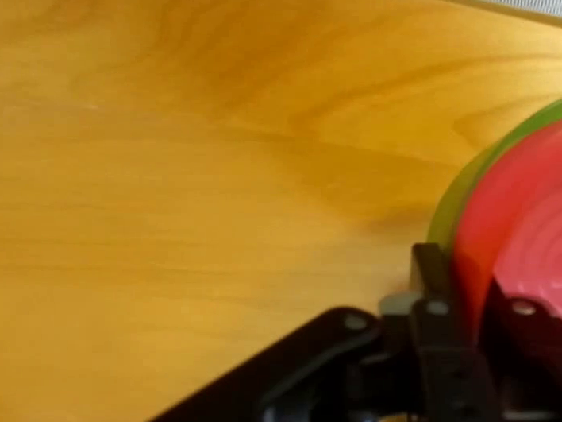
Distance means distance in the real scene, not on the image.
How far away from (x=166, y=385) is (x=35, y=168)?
11.2cm

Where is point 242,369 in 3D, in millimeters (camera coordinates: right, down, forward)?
(-7, 29, 105)

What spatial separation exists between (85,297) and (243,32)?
132 millimetres

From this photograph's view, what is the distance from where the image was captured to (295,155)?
0.254 metres

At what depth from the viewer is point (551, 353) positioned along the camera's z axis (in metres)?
0.098

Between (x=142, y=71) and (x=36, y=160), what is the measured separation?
0.185ft

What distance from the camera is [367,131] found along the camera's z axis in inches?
9.96

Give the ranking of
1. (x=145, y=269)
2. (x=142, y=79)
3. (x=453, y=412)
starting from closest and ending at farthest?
1. (x=453, y=412)
2. (x=142, y=79)
3. (x=145, y=269)

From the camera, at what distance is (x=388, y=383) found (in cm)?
12.1

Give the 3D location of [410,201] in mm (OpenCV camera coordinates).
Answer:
(60, -4, 262)

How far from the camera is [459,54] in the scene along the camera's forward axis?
247 mm

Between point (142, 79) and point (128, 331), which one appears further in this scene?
point (128, 331)

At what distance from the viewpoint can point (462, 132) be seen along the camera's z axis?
256 mm

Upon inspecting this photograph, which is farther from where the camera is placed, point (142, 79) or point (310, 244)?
point (310, 244)

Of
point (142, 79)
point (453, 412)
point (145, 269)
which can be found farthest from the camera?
point (145, 269)

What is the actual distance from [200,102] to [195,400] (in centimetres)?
16.7

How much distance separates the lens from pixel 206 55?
0.789ft

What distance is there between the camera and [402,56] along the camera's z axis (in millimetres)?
246

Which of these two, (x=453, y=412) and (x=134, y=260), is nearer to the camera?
(x=453, y=412)

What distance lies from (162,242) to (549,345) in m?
0.185

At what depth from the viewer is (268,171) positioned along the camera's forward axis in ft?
0.835

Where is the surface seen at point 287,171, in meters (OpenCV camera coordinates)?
(0.003, -0.017, 0.255)
